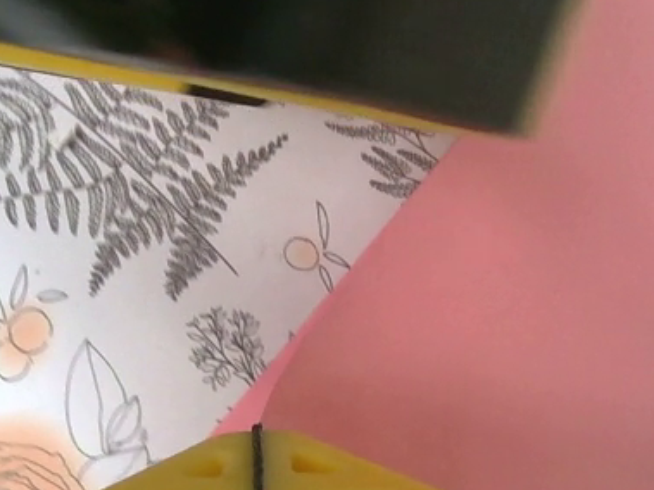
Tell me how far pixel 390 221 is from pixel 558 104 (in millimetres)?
54

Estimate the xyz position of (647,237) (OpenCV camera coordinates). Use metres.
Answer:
(0.077, -0.002, 0.171)

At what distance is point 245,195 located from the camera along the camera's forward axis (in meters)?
0.166

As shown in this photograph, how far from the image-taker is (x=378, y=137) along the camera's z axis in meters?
0.173

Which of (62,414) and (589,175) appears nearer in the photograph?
(62,414)

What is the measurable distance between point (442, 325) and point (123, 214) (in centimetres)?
8.1

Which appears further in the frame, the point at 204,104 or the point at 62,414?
the point at 204,104

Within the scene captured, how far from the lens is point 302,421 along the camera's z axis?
15.3cm

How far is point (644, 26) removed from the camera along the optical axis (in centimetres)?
18.6

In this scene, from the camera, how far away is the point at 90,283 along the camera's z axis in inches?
6.20

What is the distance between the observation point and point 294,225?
0.542 ft

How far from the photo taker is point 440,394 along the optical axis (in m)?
0.157

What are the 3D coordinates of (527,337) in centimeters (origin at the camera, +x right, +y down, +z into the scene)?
(4.5, 2.1, 16.2)

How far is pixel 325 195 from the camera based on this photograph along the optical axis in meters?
0.168

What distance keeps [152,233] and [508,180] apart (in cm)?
8.8

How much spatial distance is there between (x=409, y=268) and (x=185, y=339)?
0.056m

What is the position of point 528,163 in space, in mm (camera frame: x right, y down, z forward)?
(50, -21, 173)

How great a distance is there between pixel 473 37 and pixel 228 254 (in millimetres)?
114

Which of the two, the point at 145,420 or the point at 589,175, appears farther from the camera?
the point at 589,175

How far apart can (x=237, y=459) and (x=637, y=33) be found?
0.162 meters

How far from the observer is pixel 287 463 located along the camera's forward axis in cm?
8.2
